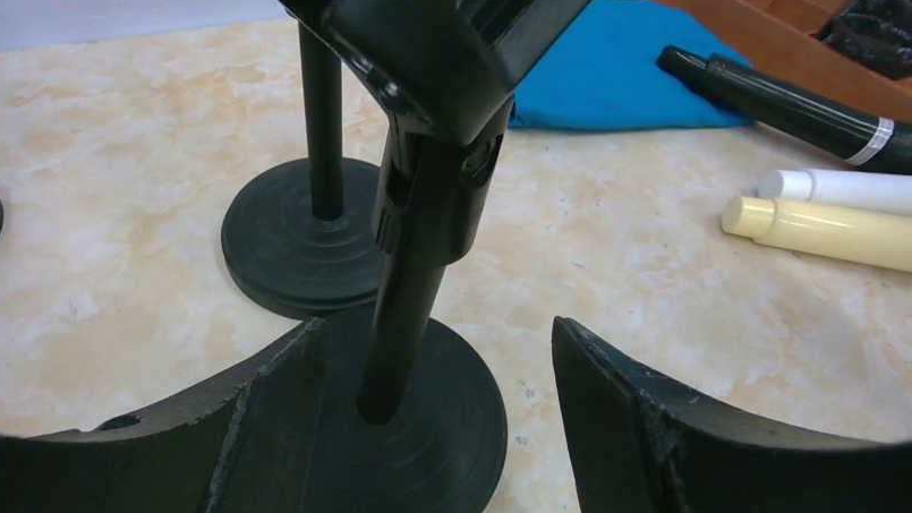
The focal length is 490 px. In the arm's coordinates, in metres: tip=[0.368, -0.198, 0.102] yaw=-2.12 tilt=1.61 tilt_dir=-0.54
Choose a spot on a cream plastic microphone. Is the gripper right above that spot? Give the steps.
Cream plastic microphone: pixel (824, 229)
Spot straight below the gripper: (421, 426)
Gap right in the picture ~ 0.246 m
Gap up in the picture ~ 0.136 m
Picture right, in the arm's axes = (cos(yaw), sin(yaw)) = (cos(-2.12), sin(-2.12)) = (-0.522, -0.853)
Picture up, in the arm's axes = (-sin(yaw), cos(yaw)) = (0.853, -0.522)
Move = gap right * picture right + gap up * picture up = 0.246 * (-0.522, -0.853) + 0.136 * (0.853, -0.522) = (-0.012, -0.281) m
Goal = tip + move = (0.368, -0.198) + (-0.012, -0.281) = (0.356, -0.479) m
Distance to move = sqrt((-0.012)**2 + (-0.281)**2) = 0.281 m
Lined up (within 0.02 m)? 0.281 >= 0.02, so no
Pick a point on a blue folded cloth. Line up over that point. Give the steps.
Blue folded cloth: pixel (620, 66)
Spot straight below the gripper: (421, 426)
Gap right in the picture ~ 0.155 m
Gap up in the picture ~ 0.313 m
Picture right, in the arm's axes = (cos(yaw), sin(yaw)) = (cos(-2.12), sin(-2.12)) = (-0.522, -0.853)
Picture up, in the arm's axes = (-sin(yaw), cos(yaw)) = (0.853, -0.522)
Move = gap right * picture right + gap up * picture up = 0.155 * (-0.522, -0.853) + 0.313 * (0.853, -0.522) = (0.186, -0.296) m
Goal = tip + move = (0.368, -0.198) + (0.186, -0.296) = (0.554, -0.494) m
Distance to move = sqrt(0.186**2 + (-0.296)**2) = 0.350 m
Already lined up (within 0.02 m)? 0.350 >= 0.02, so no
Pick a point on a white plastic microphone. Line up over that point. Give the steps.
White plastic microphone: pixel (846, 190)
Spot straight below the gripper: (421, 426)
Gap right in the picture ~ 0.282 m
Gap up in the picture ~ 0.174 m
Picture right, in the arm's axes = (cos(yaw), sin(yaw)) = (cos(-2.12), sin(-2.12)) = (-0.522, -0.853)
Picture up, in the arm's axes = (-sin(yaw), cos(yaw)) = (0.853, -0.522)
Move = gap right * picture right + gap up * picture up = 0.282 * (-0.522, -0.853) + 0.174 * (0.853, -0.522) = (0.001, -0.331) m
Goal = tip + move = (0.368, -0.198) + (0.001, -0.331) = (0.369, -0.529) m
Distance to move = sqrt(0.001**2 + (-0.331)**2) = 0.331 m
Already lined up (within 0.02 m)? 0.331 >= 0.02, so no
